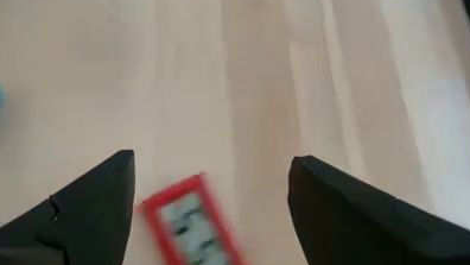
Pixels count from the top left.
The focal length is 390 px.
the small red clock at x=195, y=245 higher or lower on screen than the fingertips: lower
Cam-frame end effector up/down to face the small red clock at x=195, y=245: down
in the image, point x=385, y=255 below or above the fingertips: below
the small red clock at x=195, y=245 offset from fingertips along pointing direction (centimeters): 6
